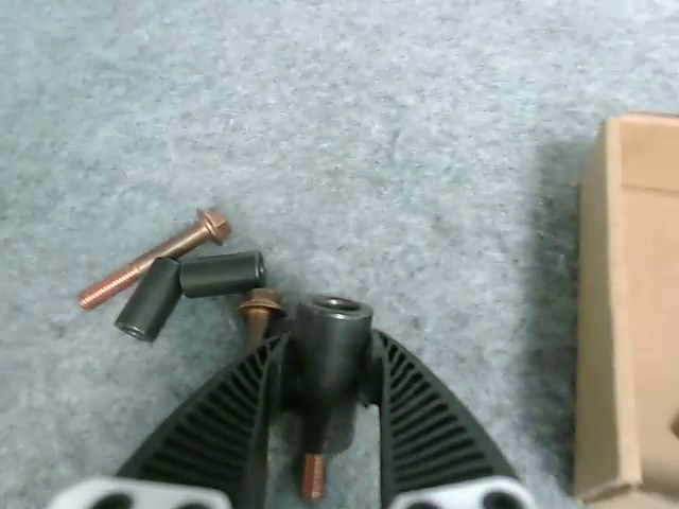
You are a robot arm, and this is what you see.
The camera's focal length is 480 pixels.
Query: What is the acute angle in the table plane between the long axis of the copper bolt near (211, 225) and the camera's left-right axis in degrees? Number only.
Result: 40
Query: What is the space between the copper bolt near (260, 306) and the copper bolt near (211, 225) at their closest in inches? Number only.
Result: 1.3
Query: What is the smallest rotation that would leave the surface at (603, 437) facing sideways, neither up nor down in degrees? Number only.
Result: 2
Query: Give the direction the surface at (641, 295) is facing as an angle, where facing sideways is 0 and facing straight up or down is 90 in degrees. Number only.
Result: 89
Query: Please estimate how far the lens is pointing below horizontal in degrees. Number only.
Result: 55
